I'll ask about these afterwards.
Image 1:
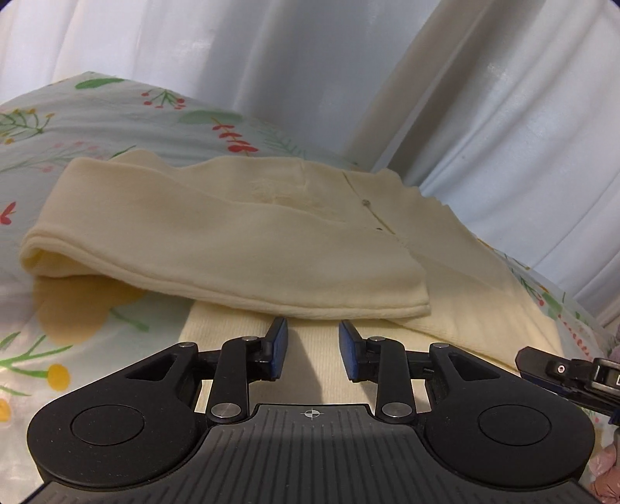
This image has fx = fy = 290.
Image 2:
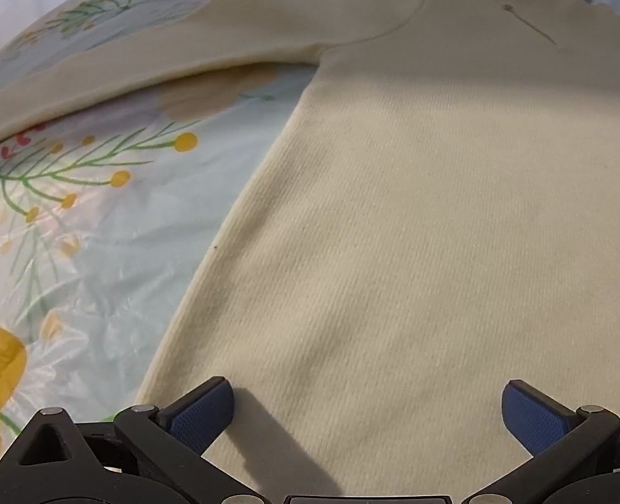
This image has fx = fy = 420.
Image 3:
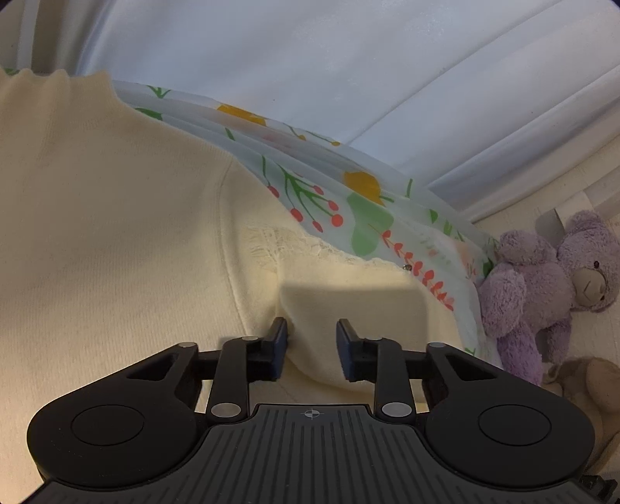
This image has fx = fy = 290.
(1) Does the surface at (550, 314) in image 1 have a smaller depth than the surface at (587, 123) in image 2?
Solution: no
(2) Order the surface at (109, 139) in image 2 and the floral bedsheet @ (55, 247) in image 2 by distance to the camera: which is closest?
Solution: the floral bedsheet @ (55, 247) in image 2
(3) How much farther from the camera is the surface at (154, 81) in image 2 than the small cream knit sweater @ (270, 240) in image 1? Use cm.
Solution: 6.0 cm
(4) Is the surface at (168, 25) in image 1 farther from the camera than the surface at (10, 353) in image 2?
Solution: yes
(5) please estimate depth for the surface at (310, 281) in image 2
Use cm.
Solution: 17.2 cm
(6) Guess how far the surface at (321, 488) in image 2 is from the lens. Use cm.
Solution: 12.8 cm
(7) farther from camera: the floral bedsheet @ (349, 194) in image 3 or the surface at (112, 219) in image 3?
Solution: the floral bedsheet @ (349, 194) in image 3
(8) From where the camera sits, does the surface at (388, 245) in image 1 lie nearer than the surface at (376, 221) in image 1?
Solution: yes
